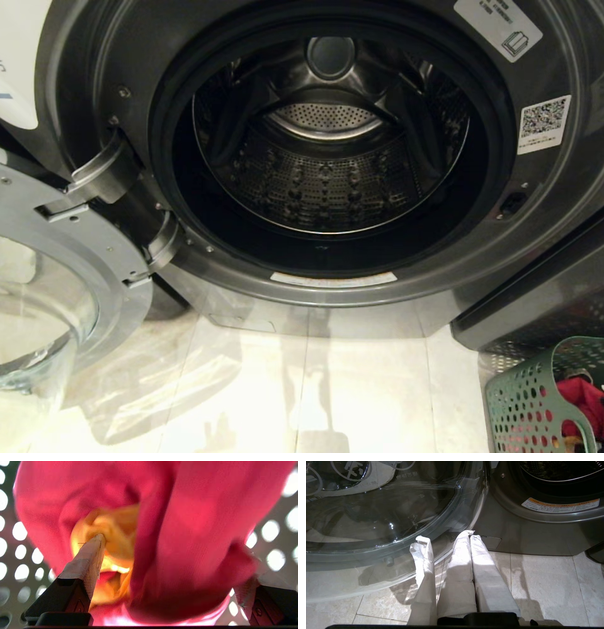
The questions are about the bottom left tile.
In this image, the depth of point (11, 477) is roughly 17 cm.
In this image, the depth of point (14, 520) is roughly 17 cm.
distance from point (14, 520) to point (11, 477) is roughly 5 cm
